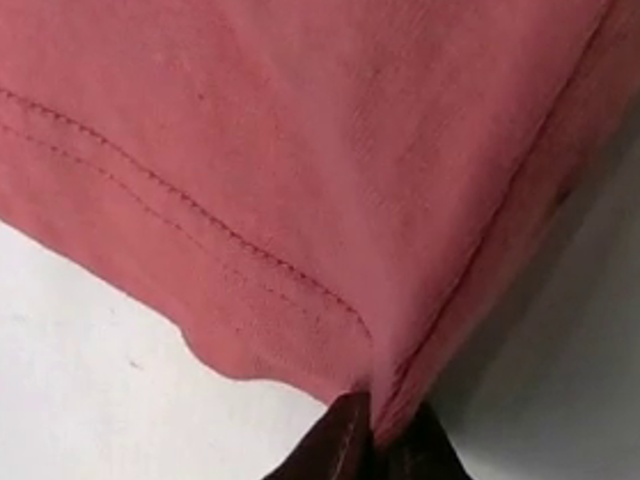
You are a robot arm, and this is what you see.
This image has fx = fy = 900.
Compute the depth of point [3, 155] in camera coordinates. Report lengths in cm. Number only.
16.5
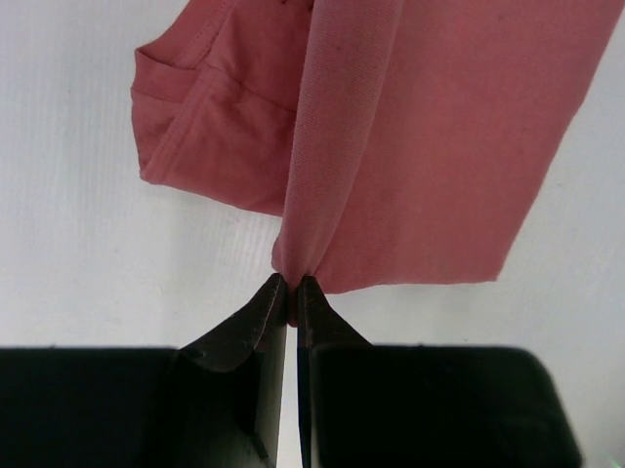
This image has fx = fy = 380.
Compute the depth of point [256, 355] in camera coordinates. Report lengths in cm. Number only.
7.4
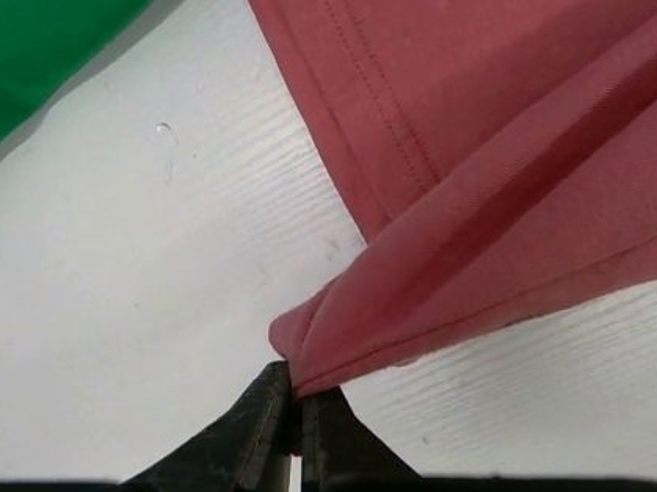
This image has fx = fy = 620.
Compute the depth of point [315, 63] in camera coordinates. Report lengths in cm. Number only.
21.7
